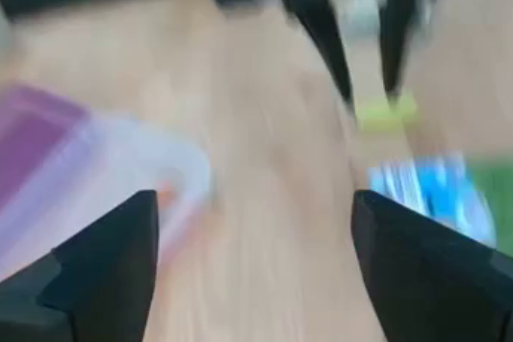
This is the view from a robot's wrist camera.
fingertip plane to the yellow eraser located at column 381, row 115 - 29 cm
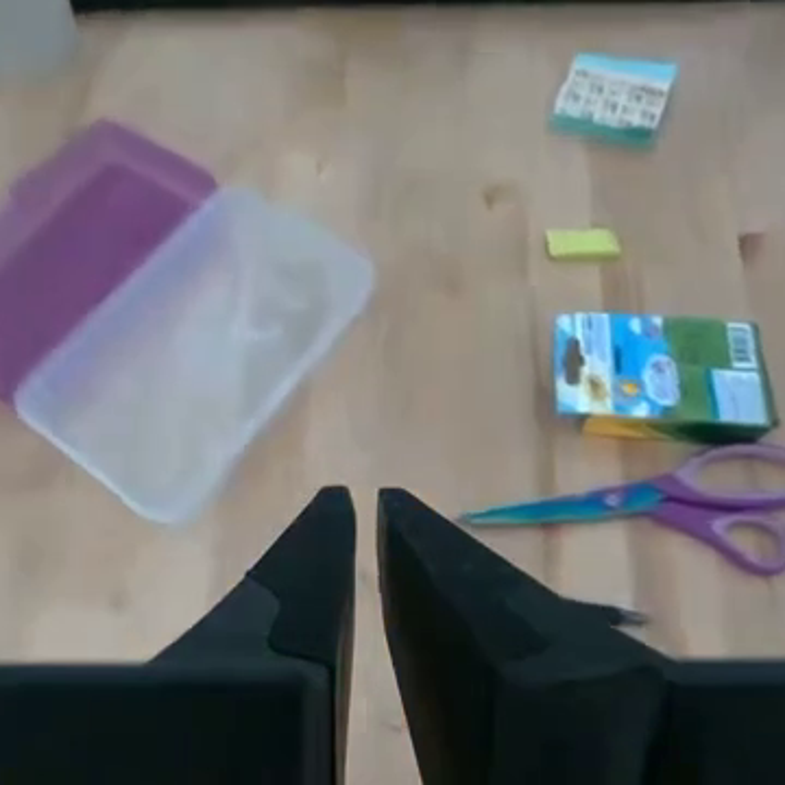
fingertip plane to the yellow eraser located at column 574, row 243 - 40 cm
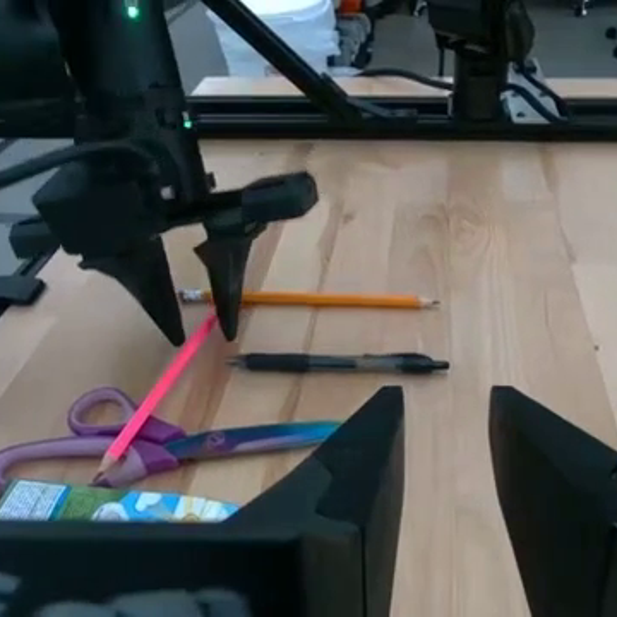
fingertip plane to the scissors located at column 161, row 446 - 16 cm
